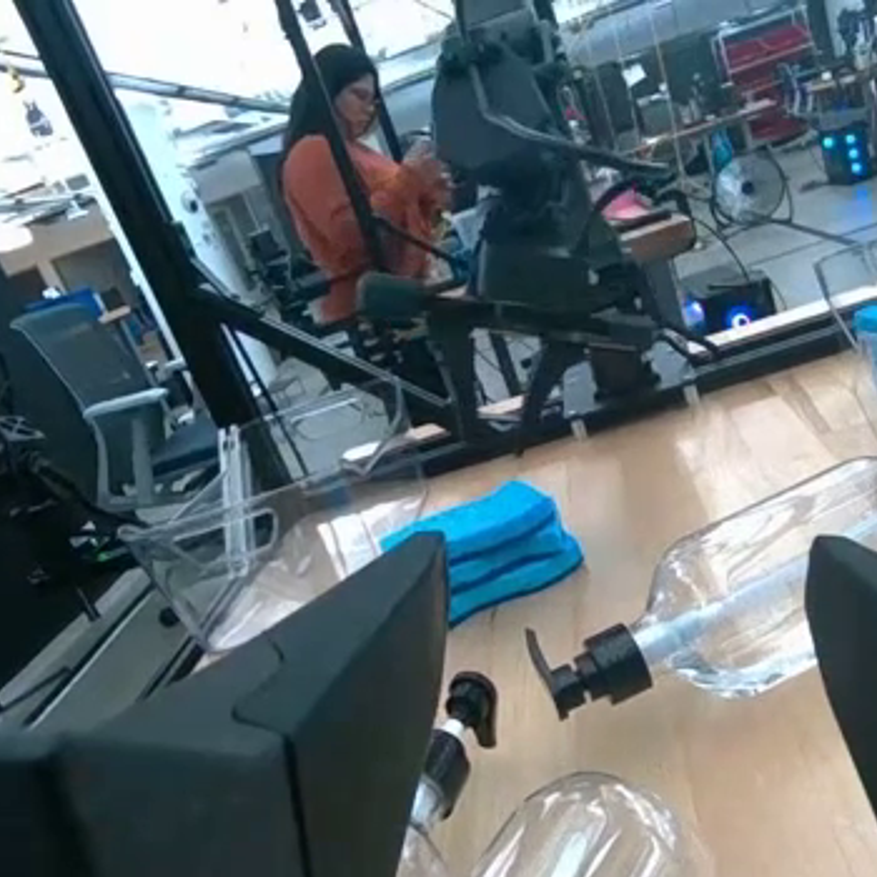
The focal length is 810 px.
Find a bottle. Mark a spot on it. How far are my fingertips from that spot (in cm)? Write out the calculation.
Where the fingertips would meet: at (627, 588), depth ~ 10.9 cm
Bottle: at (720, 635), depth ~ 35.3 cm
Forward = object depth - fingertip depth = 35.3 - 10.9 = 24.4 cm
Right of the fingertips ~ 6.4 cm
Down from the fingertips ~ 6.2 cm
Distance = sqrt(forward**2 + right**2 + down**2) = sqrt(24.4**2 + 6.4**2 + 6.2**2) = 26.0 cm
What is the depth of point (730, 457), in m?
0.623
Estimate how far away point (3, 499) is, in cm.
83.9
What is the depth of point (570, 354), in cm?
50.7
